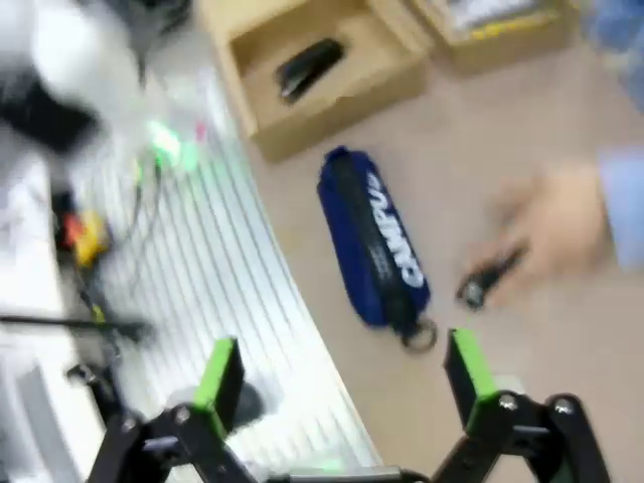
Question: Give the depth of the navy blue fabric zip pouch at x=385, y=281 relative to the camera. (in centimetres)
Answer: 36.8 centimeters

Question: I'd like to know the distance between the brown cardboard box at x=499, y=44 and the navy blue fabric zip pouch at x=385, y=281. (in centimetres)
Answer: 35.5 centimeters

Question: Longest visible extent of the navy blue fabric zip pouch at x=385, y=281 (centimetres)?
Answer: 25.8 centimeters

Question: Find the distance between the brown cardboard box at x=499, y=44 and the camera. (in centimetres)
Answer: 40.0 centimeters

